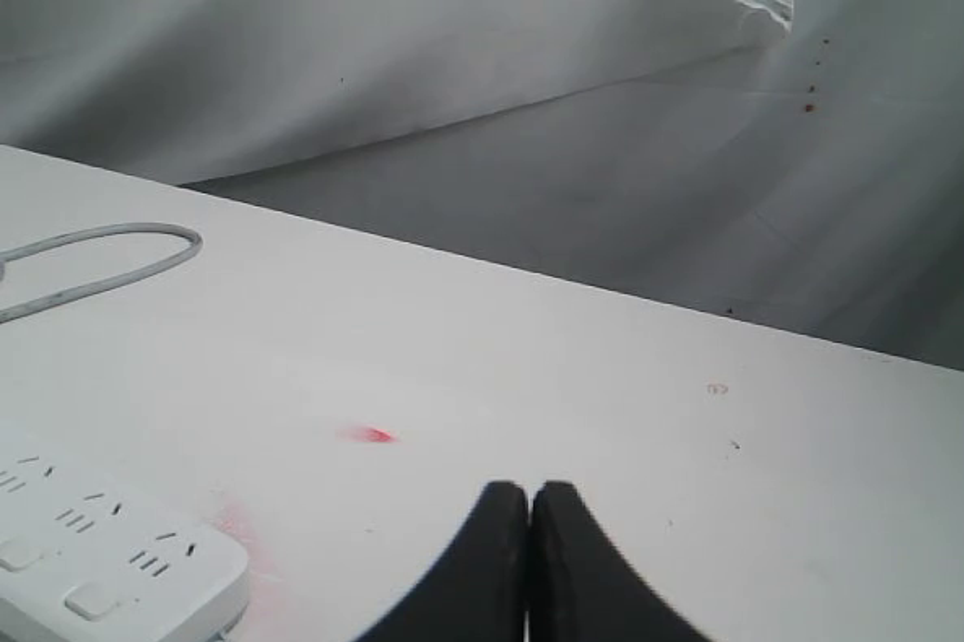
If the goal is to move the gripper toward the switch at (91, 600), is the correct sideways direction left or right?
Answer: Left
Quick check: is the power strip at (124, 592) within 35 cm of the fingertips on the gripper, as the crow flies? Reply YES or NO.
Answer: YES
